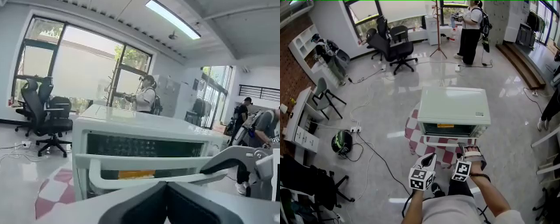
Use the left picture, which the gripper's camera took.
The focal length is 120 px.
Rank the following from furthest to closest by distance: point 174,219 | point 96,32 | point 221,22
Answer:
1. point 96,32
2. point 221,22
3. point 174,219

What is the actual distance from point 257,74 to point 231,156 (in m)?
6.943

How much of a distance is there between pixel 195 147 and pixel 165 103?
318.9 cm

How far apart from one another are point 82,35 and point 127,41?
118.7 cm

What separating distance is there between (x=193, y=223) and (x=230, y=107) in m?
6.078

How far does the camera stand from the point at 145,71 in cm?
364.4

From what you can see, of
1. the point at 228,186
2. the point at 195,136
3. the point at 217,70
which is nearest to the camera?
the point at 195,136

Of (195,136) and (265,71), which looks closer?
(195,136)

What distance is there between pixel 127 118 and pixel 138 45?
349.4cm

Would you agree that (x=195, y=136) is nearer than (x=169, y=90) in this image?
Yes

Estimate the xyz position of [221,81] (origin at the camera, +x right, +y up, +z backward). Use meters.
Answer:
(3.488, 1.422, -4.519)

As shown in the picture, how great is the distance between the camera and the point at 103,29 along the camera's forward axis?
8.950ft

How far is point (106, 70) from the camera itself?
318.6cm

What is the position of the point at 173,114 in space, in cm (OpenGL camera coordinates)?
(101.7, -6.7, -366.7)

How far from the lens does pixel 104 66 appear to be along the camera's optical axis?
10.346ft

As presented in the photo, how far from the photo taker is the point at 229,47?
2.127m

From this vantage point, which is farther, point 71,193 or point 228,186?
point 228,186

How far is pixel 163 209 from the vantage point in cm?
8.5

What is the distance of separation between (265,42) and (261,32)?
0.326m

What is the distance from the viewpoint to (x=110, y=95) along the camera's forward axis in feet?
10.492

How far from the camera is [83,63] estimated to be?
9.562ft

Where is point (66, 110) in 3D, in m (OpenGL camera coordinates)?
(-1.289, 0.042, -2.029)

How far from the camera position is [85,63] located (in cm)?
294.0
